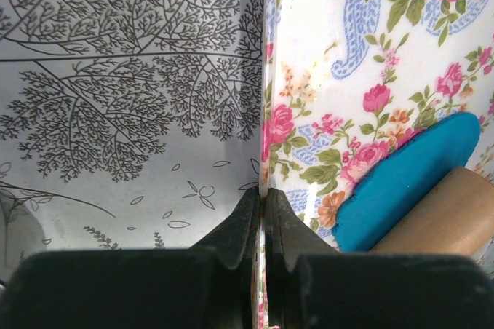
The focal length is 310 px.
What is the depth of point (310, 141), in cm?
14.8
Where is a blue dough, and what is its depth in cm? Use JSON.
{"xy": [403, 177], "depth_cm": 18.3}
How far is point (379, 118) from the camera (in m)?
0.158
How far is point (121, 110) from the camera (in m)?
0.111
